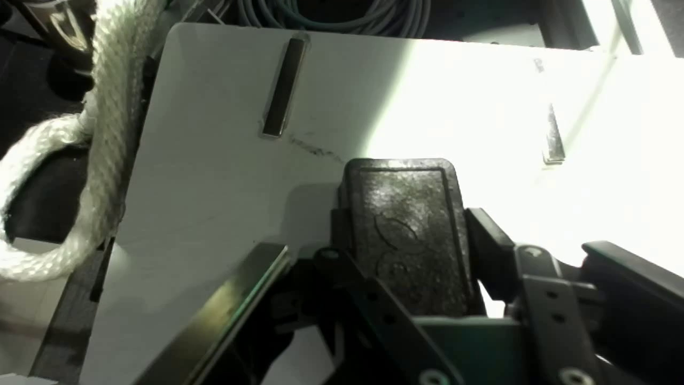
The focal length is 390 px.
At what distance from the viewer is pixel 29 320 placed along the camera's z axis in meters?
1.090

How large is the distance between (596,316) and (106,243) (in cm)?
23.3

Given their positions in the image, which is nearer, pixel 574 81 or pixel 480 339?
pixel 480 339

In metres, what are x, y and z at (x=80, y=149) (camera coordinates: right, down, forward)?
(-0.175, -0.029, 0.263)

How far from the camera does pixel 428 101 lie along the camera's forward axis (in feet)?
0.691

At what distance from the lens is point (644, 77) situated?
0.692 feet

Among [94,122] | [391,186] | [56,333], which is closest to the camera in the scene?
[391,186]

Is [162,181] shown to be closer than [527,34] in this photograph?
Yes

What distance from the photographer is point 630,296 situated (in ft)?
0.348

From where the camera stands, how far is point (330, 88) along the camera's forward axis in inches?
8.46

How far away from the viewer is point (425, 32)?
27.9 centimetres

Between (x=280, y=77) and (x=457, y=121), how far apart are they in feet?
0.327

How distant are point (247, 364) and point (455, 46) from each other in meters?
0.197

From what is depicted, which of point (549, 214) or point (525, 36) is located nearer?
point (549, 214)

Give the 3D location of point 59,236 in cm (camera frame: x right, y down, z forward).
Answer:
(-17.9, 2.7, 24.8)

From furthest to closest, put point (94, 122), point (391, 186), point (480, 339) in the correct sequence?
1. point (94, 122)
2. point (391, 186)
3. point (480, 339)

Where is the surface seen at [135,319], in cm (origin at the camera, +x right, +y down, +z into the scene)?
(-9.6, 5.9, 18.3)

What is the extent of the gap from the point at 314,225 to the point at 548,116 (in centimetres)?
13.5

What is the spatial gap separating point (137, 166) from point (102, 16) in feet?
0.272

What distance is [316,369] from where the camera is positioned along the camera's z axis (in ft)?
0.572

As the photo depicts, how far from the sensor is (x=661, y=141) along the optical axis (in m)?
0.200

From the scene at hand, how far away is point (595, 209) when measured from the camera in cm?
19.1

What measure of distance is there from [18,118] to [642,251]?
15.05 inches
